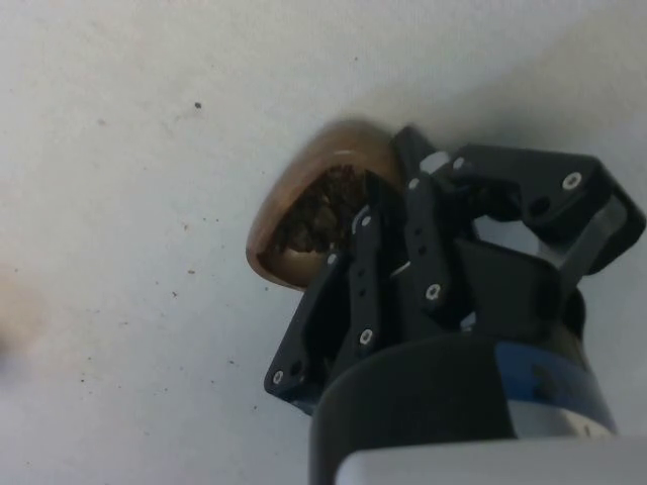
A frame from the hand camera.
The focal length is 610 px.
<question>What's the range from the camera to the point at [337, 52], in m?</question>
<answer>0.229 meters</answer>
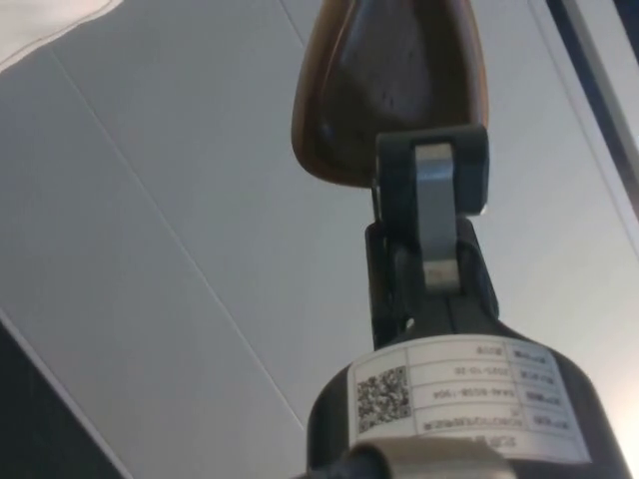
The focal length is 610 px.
<question>What's the range from the camera to the point at [278, 323], in m?</question>
<answer>1.140 meters</answer>
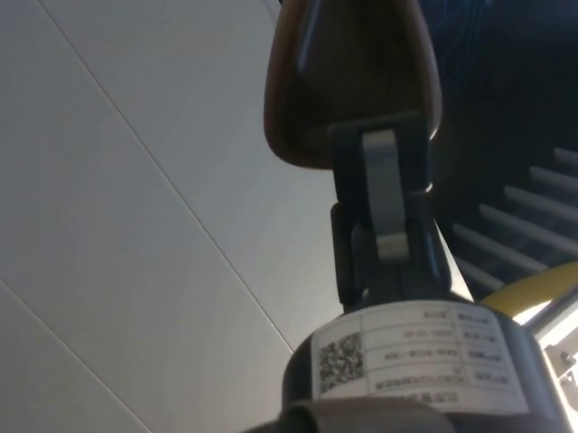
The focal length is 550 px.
<question>What's the range from the camera to the point at [258, 121], in m?</question>
<answer>1.120 meters</answer>
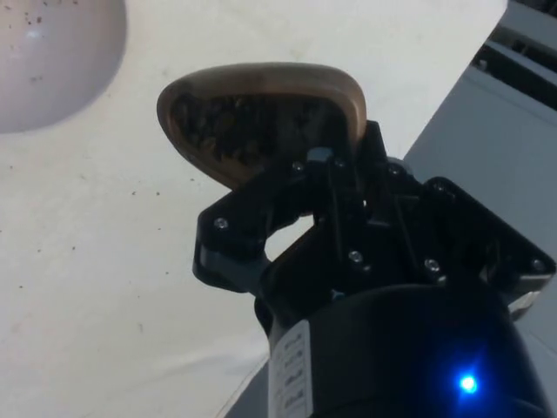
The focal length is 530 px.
<question>What's the range from the camera to the point at [116, 52], in m?</question>
<answer>0.322 meters</answer>
